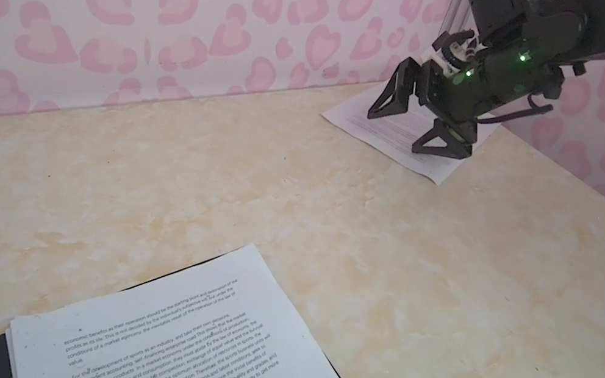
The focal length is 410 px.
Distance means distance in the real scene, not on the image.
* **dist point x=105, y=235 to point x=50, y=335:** 113 mm
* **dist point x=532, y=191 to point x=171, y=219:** 502 mm
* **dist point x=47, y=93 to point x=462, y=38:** 549 mm
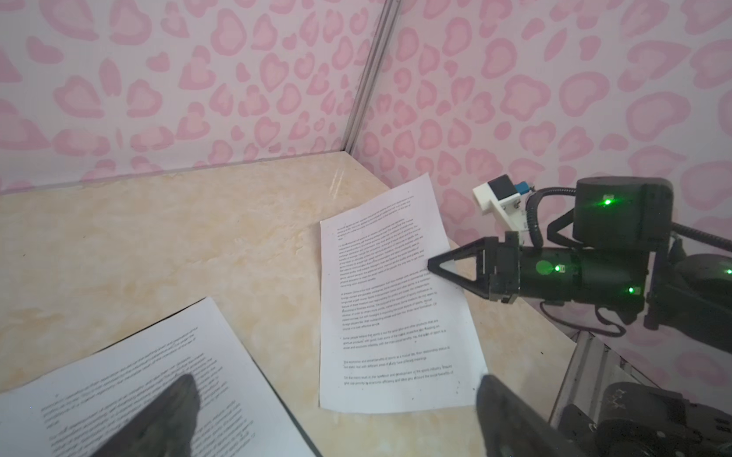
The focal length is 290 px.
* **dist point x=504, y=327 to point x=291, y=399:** 414 mm
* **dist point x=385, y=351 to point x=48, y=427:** 350 mm
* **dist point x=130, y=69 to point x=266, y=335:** 459 mm
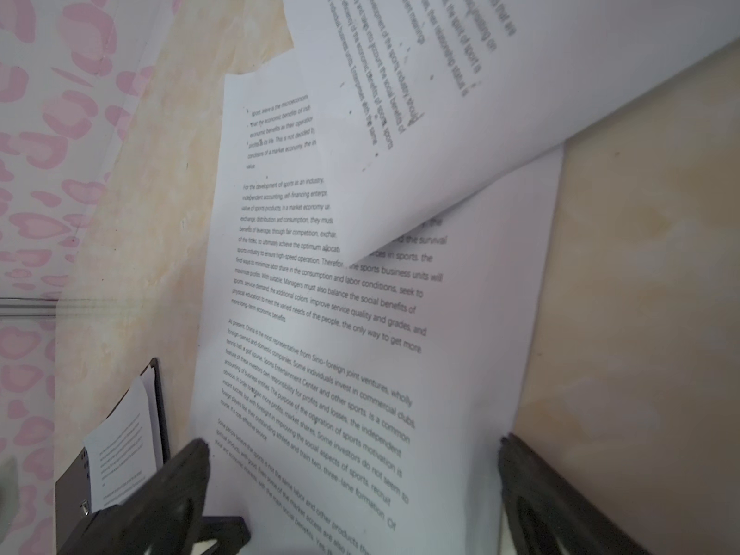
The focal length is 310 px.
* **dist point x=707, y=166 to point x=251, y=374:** 200 mm
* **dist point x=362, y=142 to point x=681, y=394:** 131 mm
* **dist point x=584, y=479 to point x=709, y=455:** 26 mm
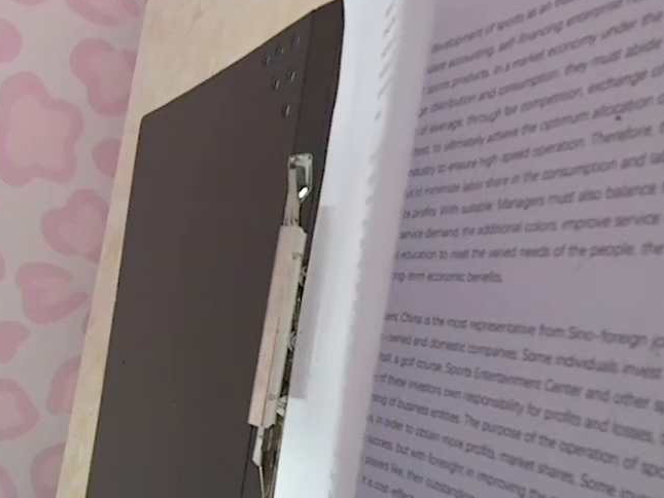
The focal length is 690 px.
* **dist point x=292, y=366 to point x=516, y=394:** 105 mm
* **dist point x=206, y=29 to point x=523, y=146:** 298 mm
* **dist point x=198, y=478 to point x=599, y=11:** 249 mm
